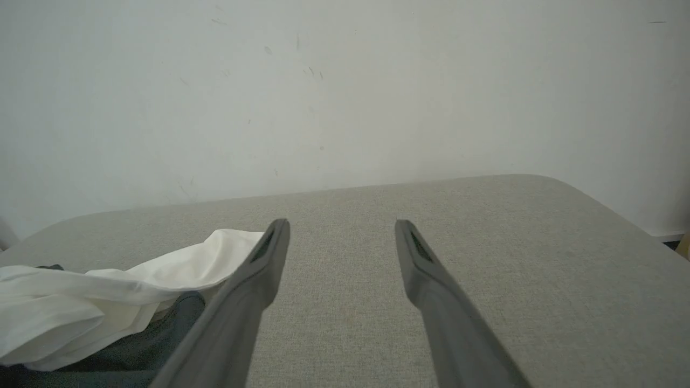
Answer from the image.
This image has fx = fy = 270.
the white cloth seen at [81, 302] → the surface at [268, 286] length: 21.2 cm
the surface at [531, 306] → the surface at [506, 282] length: 2.9 cm
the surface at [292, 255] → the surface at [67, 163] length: 78.5 cm
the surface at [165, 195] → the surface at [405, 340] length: 72.5 cm
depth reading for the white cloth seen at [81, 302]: 19.2 cm
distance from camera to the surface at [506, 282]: 25.1 cm
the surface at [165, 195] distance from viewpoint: 70.3 cm
